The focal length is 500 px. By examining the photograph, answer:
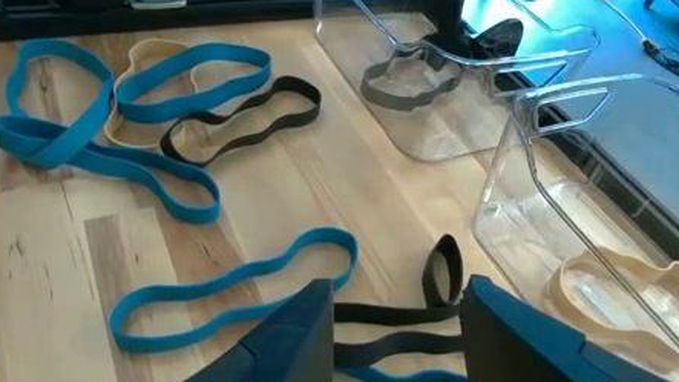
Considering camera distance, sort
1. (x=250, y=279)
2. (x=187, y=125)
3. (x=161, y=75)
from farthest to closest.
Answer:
(x=161, y=75) → (x=187, y=125) → (x=250, y=279)

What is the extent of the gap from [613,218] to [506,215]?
3.87 inches

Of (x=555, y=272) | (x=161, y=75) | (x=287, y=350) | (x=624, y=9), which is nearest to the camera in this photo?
(x=287, y=350)

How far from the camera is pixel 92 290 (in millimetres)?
293

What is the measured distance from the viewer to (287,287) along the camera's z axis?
31.4cm

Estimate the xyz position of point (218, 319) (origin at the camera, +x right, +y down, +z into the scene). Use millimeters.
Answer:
(-68, 73, 281)

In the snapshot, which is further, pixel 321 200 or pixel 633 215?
pixel 633 215

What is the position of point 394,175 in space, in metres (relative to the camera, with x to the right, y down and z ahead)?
(0.045, -0.012, 0.405)

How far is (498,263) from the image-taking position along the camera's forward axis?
1.175ft

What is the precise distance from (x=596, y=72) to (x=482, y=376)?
275.3cm

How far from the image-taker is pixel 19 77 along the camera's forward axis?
403 millimetres

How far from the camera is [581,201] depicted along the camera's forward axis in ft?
1.372

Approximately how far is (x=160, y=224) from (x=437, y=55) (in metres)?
0.226

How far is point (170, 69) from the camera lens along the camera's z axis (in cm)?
43.0

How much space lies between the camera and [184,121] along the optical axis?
0.389m

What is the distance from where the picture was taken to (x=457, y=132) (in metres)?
0.455

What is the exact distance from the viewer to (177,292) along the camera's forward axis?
29.3cm

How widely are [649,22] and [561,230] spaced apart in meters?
3.284

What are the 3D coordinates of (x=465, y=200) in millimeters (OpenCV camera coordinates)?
(102, 8, 399)

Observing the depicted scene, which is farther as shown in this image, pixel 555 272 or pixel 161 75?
pixel 161 75

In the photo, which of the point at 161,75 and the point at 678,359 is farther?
the point at 161,75

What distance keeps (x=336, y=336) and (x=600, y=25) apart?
10.361ft

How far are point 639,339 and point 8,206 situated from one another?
423 mm
